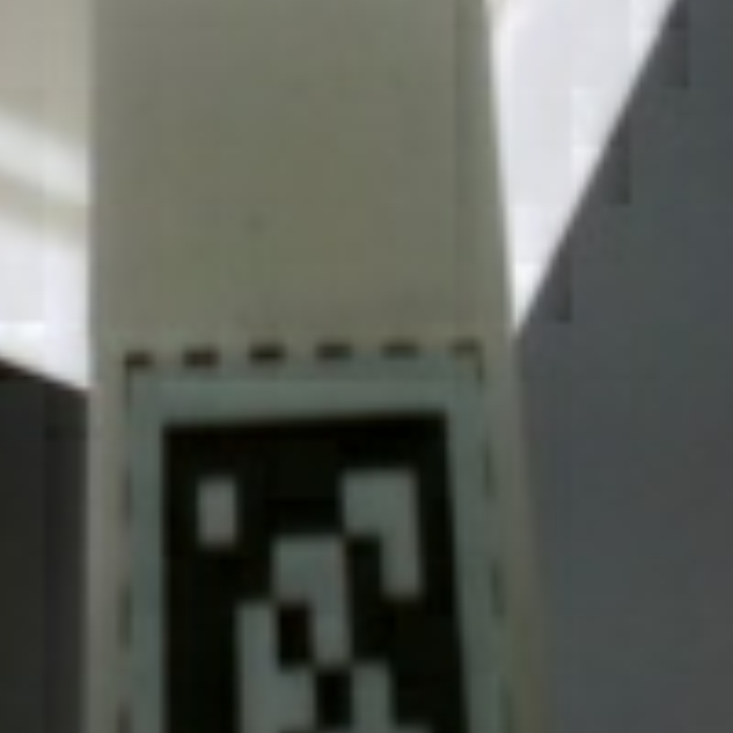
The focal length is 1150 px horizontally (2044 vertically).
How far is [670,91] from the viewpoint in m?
0.209

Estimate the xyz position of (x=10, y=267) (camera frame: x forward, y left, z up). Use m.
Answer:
(0.176, 0.055, 0.009)

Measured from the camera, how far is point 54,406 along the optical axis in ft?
0.785

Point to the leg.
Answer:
(296,458)

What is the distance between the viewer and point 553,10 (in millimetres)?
159

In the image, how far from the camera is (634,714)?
30.9 centimetres

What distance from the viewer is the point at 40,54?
6.41 inches

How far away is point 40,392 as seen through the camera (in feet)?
0.777

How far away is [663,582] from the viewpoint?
0.281 metres

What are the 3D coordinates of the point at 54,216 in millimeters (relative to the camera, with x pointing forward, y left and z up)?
(172, 47, 13)

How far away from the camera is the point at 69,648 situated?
0.283 m
